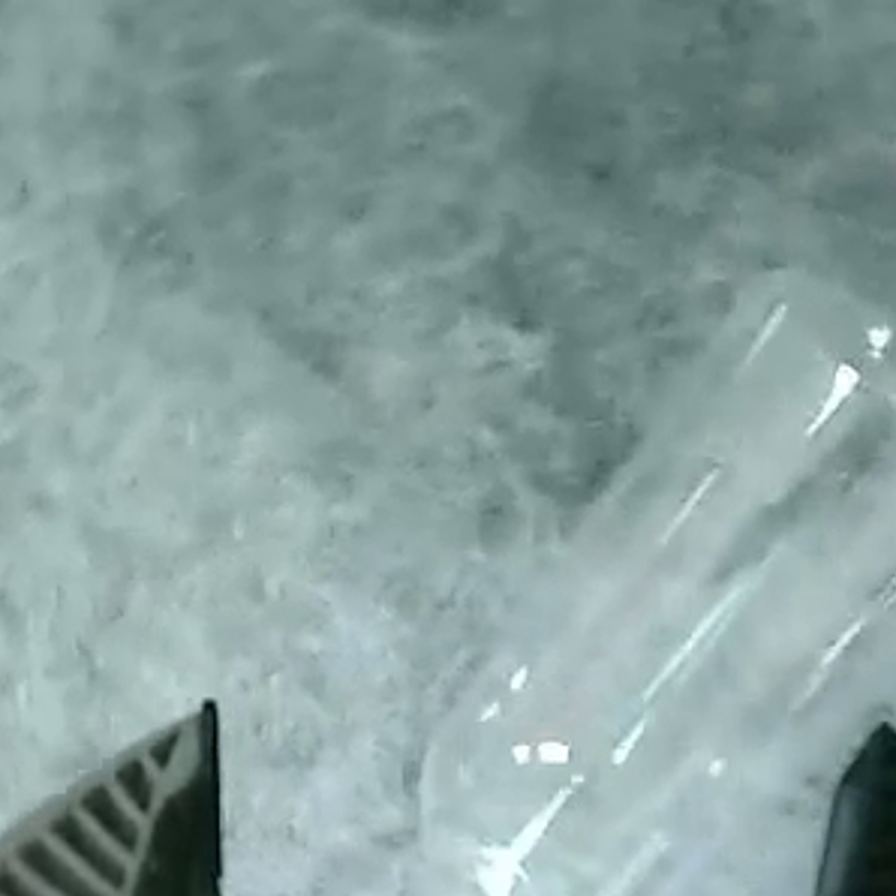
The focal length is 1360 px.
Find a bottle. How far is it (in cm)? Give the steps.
Location: (831, 485)
Opposite edges: (562, 551), (815, 769)
Apparent span = sqrt((815 - 562)^2 + (769 - 551)^2) = 334 px
Physical span ≈ 4.6 cm
Depth = focal length * physical span / apparent span = 1360 * 4.6 / 334 = 18.7 cm
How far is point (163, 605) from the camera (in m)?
0.199
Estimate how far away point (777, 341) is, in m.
0.168
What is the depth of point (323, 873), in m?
0.209
